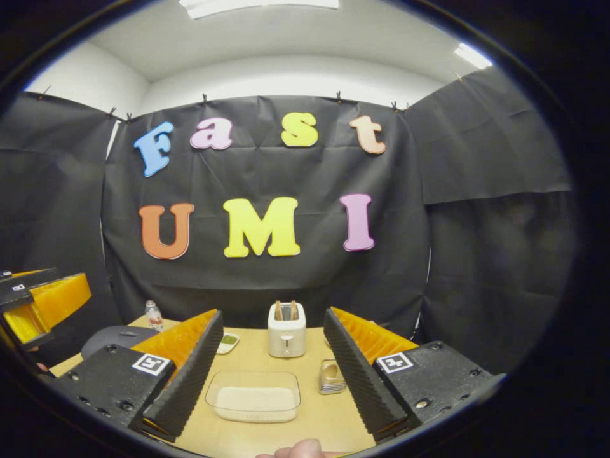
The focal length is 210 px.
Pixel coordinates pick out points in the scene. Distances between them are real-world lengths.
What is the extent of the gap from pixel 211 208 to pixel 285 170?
433 mm

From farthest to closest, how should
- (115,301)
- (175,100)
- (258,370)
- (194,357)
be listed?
(175,100)
(115,301)
(258,370)
(194,357)

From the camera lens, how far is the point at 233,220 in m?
0.95

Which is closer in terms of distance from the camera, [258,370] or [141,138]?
[258,370]

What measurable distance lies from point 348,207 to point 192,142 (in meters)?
0.92

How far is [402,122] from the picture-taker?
1.16 m

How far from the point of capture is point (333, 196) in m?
1.05

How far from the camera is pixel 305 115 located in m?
1.06

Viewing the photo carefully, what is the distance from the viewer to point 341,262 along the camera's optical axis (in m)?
1.00

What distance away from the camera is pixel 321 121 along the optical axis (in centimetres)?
107.9

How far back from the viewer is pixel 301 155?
102.6 centimetres

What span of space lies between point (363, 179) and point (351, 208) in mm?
211

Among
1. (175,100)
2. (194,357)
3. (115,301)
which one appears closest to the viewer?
(194,357)

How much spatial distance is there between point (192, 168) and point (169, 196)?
0.668 feet

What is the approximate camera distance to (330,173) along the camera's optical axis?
1048 mm

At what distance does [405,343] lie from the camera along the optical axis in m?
0.09

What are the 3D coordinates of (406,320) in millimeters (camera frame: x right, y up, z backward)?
(642, -609, -1009)

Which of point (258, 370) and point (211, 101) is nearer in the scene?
point (258, 370)

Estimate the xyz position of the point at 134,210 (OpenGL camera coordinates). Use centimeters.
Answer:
(-88.0, 11.6, -79.1)

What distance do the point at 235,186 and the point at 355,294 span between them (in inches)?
34.64

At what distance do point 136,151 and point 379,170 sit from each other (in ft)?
4.60

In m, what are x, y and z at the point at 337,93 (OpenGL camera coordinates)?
(0.279, 1.083, -1.139)
